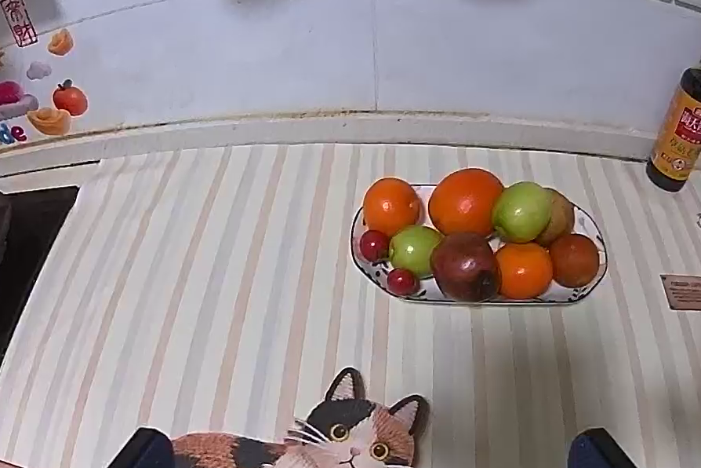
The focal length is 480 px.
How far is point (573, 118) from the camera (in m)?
0.578
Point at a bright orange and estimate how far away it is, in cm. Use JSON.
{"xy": [524, 262], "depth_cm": 43.6}
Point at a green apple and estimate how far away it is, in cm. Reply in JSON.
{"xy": [524, 209], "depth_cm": 42.6}
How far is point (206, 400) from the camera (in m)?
0.432
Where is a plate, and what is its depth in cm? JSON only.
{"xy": [585, 223], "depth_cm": 50.4}
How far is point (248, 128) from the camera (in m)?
0.611
